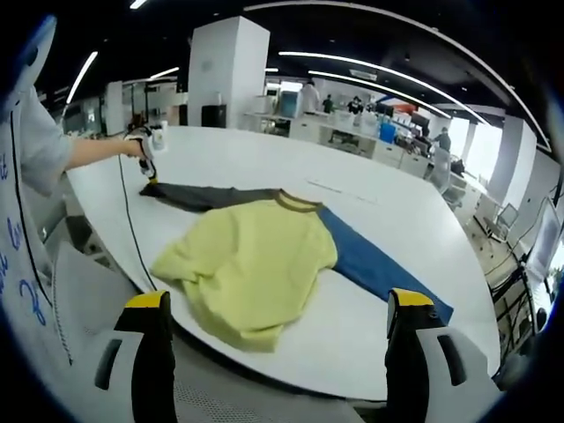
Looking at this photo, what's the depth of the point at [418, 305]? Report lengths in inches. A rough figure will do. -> Looking through the camera, the point at [418, 305] is about 3in away.
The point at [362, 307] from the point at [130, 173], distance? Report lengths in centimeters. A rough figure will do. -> A straight line from the point at [362, 307] to the point at [130, 173] would be 92cm long.
